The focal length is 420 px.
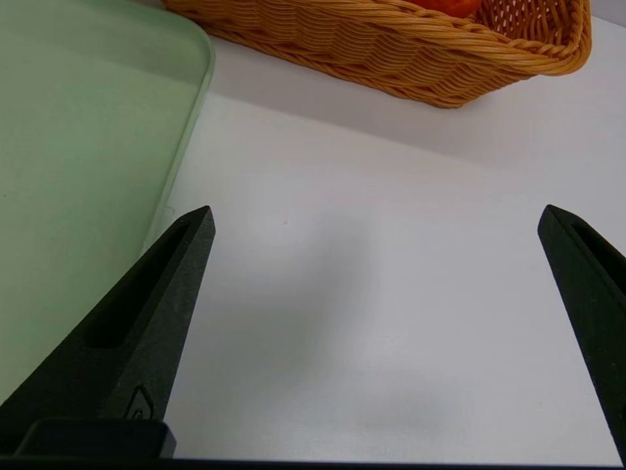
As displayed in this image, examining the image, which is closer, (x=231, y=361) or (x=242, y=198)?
(x=231, y=361)

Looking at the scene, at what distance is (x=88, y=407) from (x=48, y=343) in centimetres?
17.4

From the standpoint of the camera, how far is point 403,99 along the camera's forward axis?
1.004ft

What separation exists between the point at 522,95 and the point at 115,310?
348 millimetres

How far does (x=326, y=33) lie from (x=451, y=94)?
0.315 feet

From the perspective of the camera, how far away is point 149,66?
274 mm

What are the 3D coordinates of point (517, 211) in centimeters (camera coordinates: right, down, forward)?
(14.3, -1.6, 28.7)

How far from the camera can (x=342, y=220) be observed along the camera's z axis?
0.260 meters

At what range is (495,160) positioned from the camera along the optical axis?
301mm

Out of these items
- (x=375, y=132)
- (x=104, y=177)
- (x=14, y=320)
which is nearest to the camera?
(x=14, y=320)

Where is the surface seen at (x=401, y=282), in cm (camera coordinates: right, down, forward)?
(5.3, 2.9, 25.2)

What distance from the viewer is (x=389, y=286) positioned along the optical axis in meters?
0.249

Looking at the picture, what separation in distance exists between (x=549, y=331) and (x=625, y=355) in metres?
0.207

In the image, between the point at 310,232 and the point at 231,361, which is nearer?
the point at 231,361

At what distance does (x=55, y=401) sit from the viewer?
0.209 feet

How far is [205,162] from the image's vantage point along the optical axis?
10.18 inches

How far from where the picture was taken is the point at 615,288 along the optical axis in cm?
8.0

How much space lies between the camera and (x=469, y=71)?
0.250 meters

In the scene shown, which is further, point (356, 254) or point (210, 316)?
point (356, 254)

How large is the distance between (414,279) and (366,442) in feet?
0.311

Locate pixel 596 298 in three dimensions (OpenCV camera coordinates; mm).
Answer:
(59, 13, 84)

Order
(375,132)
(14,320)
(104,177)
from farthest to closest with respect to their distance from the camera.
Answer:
1. (375,132)
2. (104,177)
3. (14,320)

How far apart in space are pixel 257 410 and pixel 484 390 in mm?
128
